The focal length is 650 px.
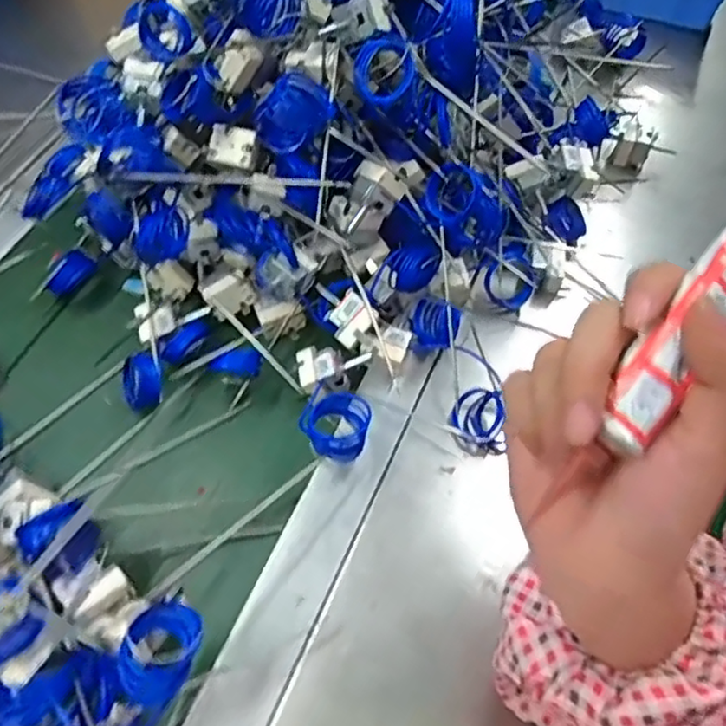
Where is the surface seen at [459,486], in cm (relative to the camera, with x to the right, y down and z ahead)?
(7.4, 9.2, 49.7)

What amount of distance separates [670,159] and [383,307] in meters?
0.332

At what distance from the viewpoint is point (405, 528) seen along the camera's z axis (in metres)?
0.486

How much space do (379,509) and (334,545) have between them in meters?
0.041

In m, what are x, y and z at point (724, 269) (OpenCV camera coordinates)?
(0.122, -0.032, 0.210)

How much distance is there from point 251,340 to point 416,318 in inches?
5.36

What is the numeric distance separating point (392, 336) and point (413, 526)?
14.6cm

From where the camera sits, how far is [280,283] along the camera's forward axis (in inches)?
20.10

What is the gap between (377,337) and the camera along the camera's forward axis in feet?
1.680

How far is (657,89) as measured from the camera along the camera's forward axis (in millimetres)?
666

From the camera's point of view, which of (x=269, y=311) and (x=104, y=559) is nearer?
(x=104, y=559)

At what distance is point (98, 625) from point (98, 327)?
10.42 inches

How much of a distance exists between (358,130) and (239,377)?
21.4cm

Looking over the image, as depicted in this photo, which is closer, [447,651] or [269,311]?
[447,651]

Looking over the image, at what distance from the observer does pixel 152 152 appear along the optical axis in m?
0.464

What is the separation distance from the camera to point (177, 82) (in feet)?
1.617

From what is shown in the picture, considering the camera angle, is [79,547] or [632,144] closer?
[79,547]

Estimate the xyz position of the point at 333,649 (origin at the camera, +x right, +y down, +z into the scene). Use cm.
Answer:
(-1.8, 18.7, 44.8)

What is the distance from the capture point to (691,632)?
0.262 metres

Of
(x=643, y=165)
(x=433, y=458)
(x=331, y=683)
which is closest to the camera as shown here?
(x=331, y=683)

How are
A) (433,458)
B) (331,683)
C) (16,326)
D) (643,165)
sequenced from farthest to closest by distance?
(643,165), (16,326), (433,458), (331,683)

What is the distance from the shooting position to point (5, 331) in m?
0.572

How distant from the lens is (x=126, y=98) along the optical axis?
0.496 metres
